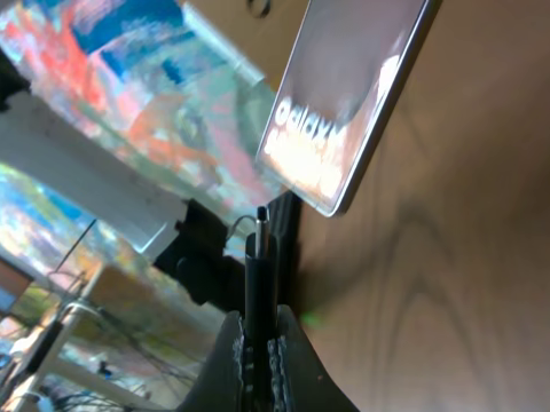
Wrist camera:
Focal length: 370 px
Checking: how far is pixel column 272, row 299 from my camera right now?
About 86 mm
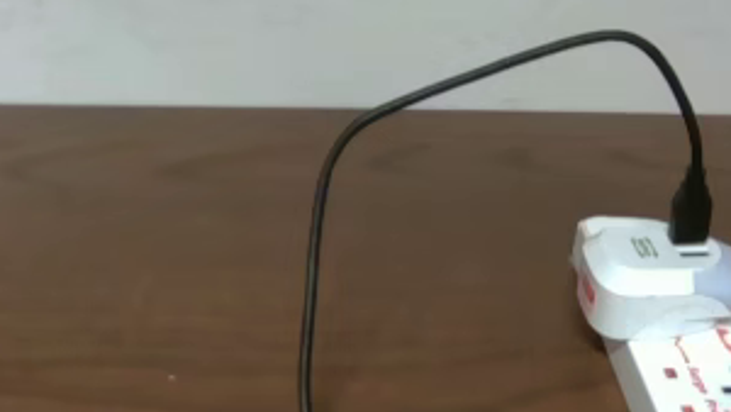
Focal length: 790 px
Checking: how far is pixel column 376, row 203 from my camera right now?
About 485 mm
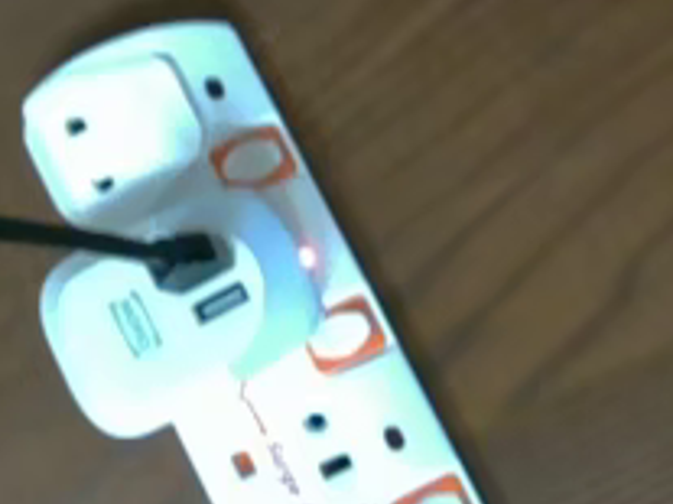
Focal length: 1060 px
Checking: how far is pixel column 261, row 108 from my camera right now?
About 306 mm
